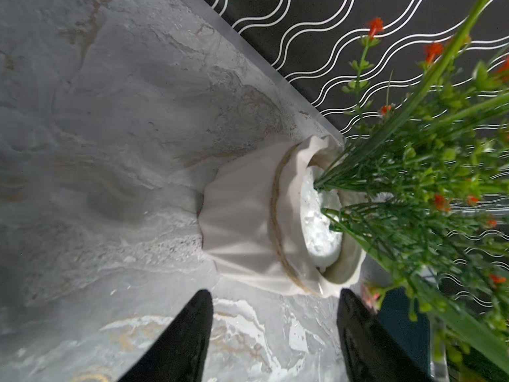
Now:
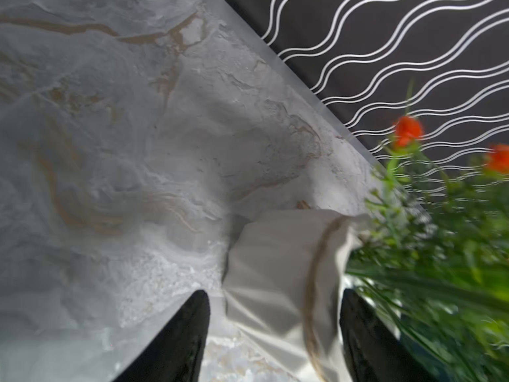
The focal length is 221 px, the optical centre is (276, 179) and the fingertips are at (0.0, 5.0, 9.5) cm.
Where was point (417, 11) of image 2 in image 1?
out of view
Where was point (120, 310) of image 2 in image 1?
[25, 287]
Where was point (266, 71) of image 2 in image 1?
[213, 36]
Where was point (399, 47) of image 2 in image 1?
[353, 10]
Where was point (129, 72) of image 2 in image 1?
[30, 17]
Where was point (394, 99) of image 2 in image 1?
[356, 71]
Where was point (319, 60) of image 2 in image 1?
[276, 31]
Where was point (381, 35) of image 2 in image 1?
out of view
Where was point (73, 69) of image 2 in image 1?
out of view
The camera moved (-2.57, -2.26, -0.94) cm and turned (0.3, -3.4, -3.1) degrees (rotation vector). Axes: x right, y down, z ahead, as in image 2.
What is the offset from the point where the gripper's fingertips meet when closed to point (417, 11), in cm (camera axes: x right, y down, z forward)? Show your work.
Same point in image 1: out of view, so can't triangulate
Depth by eye ≈ 17.7 cm
Right of the camera ≈ 11.4 cm
Down from the camera ≈ -12.6 cm
Offset = (right, down, depth) − fingertips = (11.4, -12.6, 17.7) − (0.0, 5.0, 9.5) = (11.4, -17.6, 8.2) cm
Between the fingers? no
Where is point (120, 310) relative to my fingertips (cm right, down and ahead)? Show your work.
Same point in image 1: (25, 287)
Lens distortion: small
With the camera's turn undone = (25, 287) rotated by (-0.3, 3.4, 3.1) degrees = (48, 269)
Shift in x = 48 − 120 = -72 px
Pixels from centre = 48 − 276 = -228 px
Depth = (focal length × move right − pixels from centre × move ahead) ÷ shift = (221 × (-2.57) − (-228) × (-0.94)) ÷ (-72) = (-567.97 − 214.32) ÷ (-72) = -782.29 ÷ (-72) = 10.9 cm
Right of the camera ≈ -7.7 cm
Down from the camera ≈ 6.1 cm
Offset = (right, down, depth) − fingertips = (-7.7, 6.1, 10.9) − (0.0, 5.0, 9.5) = (-7.7, 1.1, 1.4) cm
Between the fingers? no
